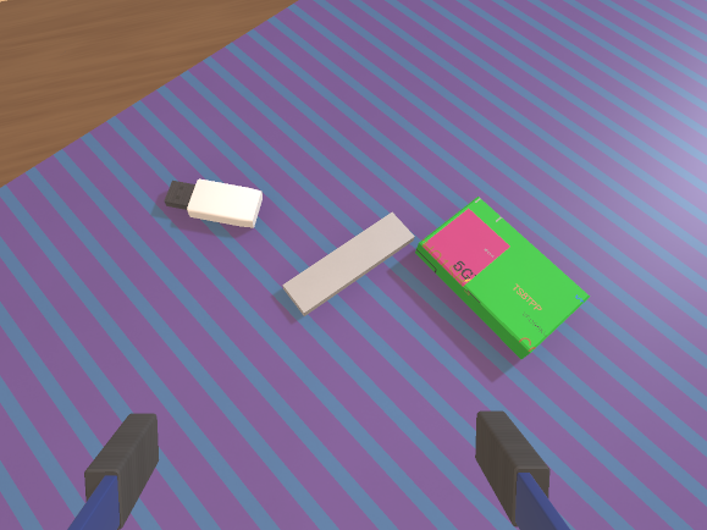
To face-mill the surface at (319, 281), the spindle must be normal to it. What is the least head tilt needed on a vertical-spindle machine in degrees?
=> 0 deg
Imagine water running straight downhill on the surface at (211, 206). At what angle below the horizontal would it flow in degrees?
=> 2 deg
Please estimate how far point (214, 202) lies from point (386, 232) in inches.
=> 3 in
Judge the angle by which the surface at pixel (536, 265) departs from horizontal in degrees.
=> 0 deg
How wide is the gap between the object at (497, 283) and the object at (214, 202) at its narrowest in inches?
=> 3 in
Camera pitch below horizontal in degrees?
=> 65 deg
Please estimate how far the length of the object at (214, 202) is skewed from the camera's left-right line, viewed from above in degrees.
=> 10 deg
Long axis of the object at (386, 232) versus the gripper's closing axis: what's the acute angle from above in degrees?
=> 36 deg
